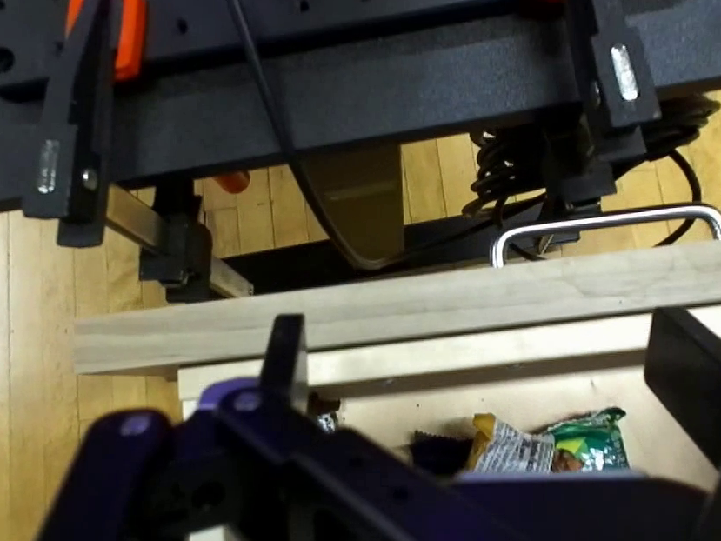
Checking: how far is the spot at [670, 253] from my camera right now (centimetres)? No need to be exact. 22 centimetres
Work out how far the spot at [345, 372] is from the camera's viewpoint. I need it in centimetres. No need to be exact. 23 centimetres
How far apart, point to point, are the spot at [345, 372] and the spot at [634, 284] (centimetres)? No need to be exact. 11 centimetres
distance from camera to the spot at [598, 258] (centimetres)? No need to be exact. 22 centimetres
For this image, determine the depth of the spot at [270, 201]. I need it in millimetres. 1055 millimetres
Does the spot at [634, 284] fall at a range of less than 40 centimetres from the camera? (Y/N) Y
